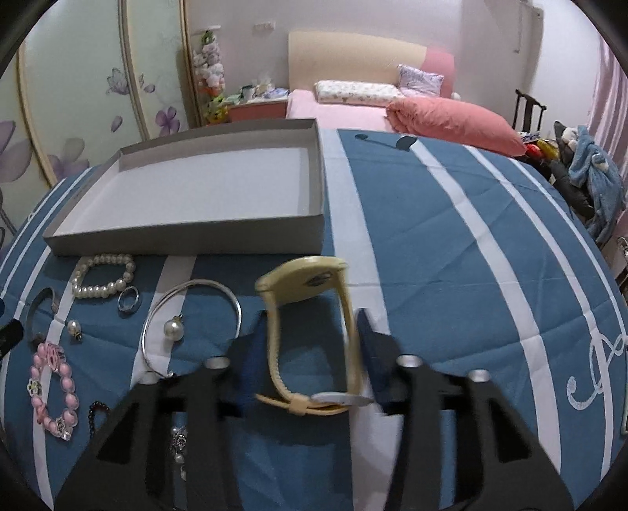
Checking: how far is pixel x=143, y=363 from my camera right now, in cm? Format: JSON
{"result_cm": 11.3}
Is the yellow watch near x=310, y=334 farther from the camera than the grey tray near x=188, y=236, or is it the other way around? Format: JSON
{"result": "grey tray"}
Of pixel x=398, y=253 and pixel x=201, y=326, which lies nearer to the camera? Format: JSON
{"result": "pixel x=201, y=326"}
